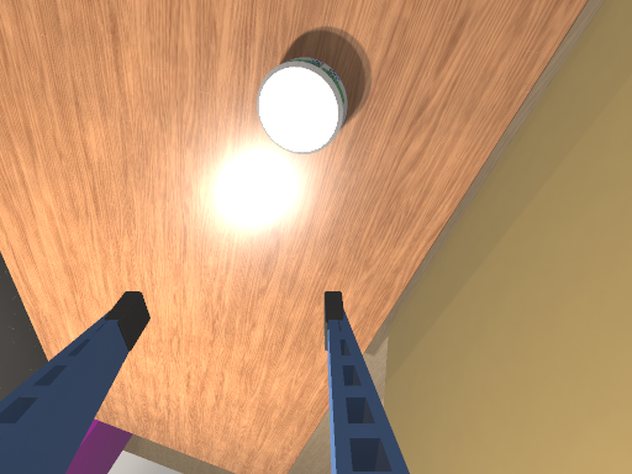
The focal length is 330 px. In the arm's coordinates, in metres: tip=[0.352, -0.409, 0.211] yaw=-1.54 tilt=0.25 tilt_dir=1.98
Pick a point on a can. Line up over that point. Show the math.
Can: at (301, 105)
Going straight down, the gripper lands at: (347, 111)
Offset right in the image ≈ -0.039 m
Offset up in the image ≈ 0.011 m
Image right, in the arm's axes = (cos(yaw), sin(yaw)) = (cos(-1.54), sin(-1.54)) = (0.031, -1.000)
Image up, in the arm's axes = (-sin(yaw), cos(yaw)) = (1.000, 0.031)
Move = offset right × image right + offset up × image up = -0.039 × (0.031, -1.000) + 0.011 × (1.000, 0.031) = (0.010, 0.039) m
New position = tip + move = (0.352, -0.409) + (0.010, 0.039) = (0.362, -0.370) m
Distance to move = √(0.010² + 0.039²) = 0.040 m
Lined up already (within 0.02 m)? 0.040 ≥ 0.02, so no
